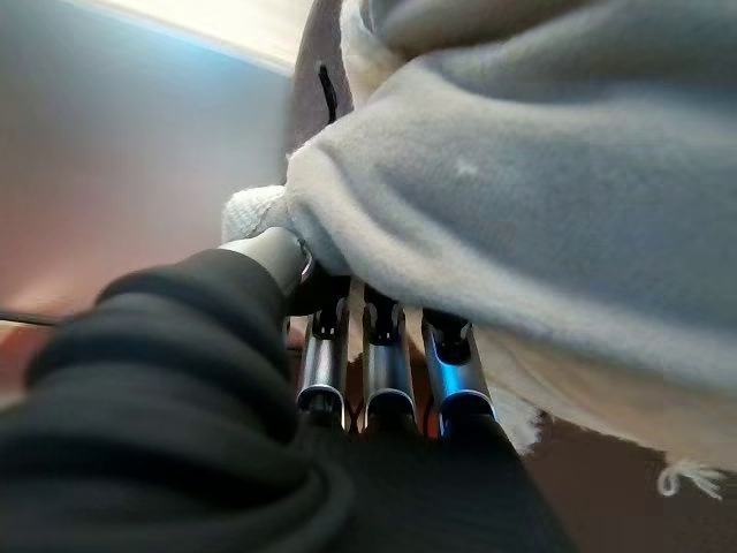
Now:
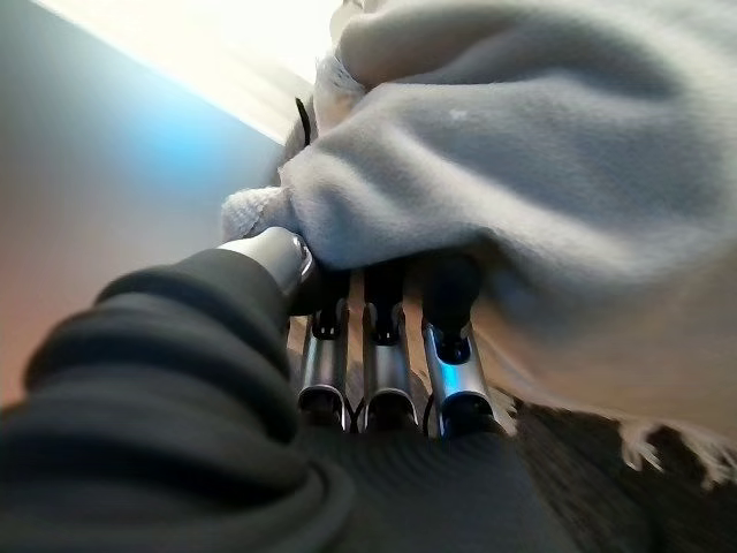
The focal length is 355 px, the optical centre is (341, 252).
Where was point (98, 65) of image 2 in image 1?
[149, 51]
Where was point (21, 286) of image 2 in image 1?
[152, 229]
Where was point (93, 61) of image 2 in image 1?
[145, 49]
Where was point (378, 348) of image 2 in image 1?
on the gripper
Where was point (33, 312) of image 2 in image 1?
[165, 246]
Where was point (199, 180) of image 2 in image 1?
[245, 127]
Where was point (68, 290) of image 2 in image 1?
[182, 227]
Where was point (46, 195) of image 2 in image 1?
[147, 162]
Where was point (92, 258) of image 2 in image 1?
[190, 202]
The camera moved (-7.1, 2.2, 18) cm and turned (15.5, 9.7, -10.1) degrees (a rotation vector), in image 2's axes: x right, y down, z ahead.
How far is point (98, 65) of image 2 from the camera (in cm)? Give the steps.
Match in image 1: (149, 51)
Lens distortion: too large to triangulate
Depth by eye ≈ 59.0 cm
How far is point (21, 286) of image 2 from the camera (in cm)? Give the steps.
Match in image 1: (152, 229)
Lens distortion: too large to triangulate
Depth by eye ≈ 63.5 cm
